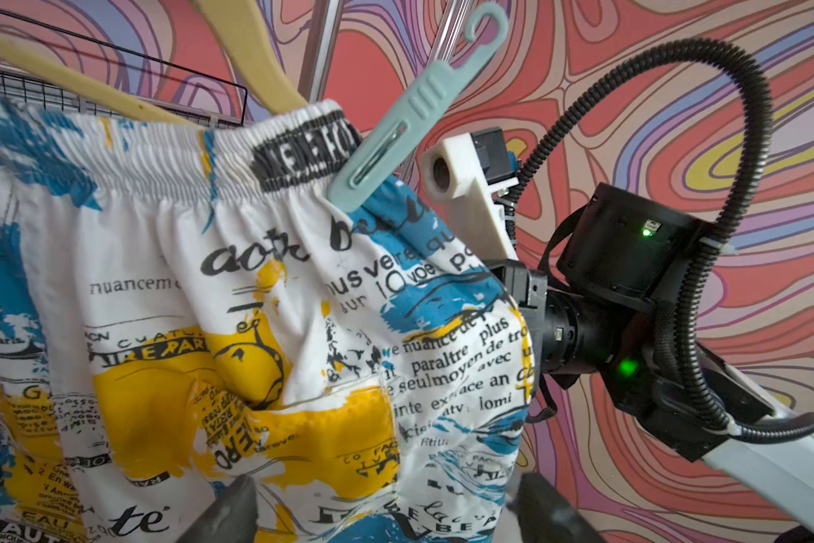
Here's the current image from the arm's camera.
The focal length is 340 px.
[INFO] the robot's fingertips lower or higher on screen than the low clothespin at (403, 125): lower
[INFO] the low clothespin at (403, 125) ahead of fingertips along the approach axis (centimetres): 5.5
